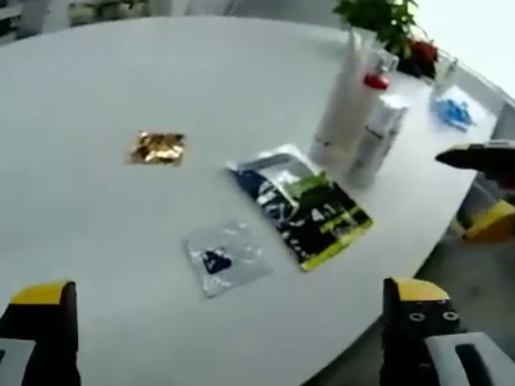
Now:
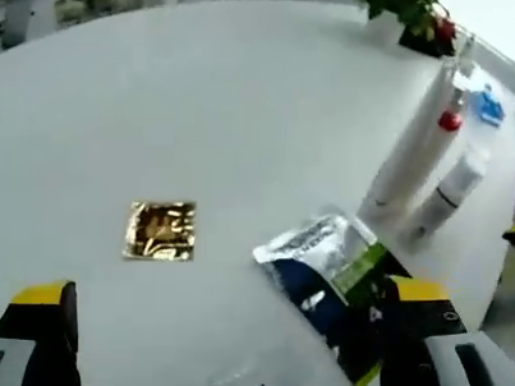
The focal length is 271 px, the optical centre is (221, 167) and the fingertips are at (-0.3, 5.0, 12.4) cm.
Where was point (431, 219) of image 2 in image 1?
[364, 151]
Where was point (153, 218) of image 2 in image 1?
[153, 141]
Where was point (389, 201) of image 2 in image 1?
[331, 143]
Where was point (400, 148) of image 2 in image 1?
[334, 99]
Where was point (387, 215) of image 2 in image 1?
[333, 157]
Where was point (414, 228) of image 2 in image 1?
[353, 162]
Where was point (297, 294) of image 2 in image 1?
[255, 192]
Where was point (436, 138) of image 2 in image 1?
[363, 94]
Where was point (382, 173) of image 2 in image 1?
[323, 119]
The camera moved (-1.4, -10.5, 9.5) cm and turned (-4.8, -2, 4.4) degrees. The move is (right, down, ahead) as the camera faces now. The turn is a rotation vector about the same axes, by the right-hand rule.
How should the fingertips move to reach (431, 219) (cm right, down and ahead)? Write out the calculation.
Match in image 1: (364, 151)
Lens distortion: too large to triangulate
Depth ≈ 19.0 cm
Right of the camera ≈ 19.3 cm
Down from the camera ≈ 4.7 cm
From the fingertips = (right, down, depth) − fingertips = (19.3, 4.7, 19.0) − (-0.3, 5.0, 12.4) = (19.6, -0.3, 6.6) cm
If I closed now, would that point be between the fingertips? no
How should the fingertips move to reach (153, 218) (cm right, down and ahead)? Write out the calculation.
Match in image 1: (153, 141)
Lens distortion: small
Corrected for the turn = (153, 141) rotated by (4.8, 2, -4.4) degrees = (160, 123)
Parallax in y = 123 − 218 = -95 px
Pixels from centre = 123 − 167 = -44 px
Depth = (focal length × move down − pixels from centre × move ahead) / parallax = (271 × (-10.5) − (-44) × 9.5) / (-95) = (-2845.5 − (-418)) / (-95) = -2427.5 / (-95) = 25.6 cm
Right of the camera ≈ -6.6 cm
Down from the camera ≈ 5.0 cm
From the fingertips = (right, down, depth) − fingertips = (-6.6, 5.0, 25.6) − (-0.3, 5.0, 12.4) = (-6.3, 0.0, 13.2) cm
If I closed now, would that point be between the fingertips? no
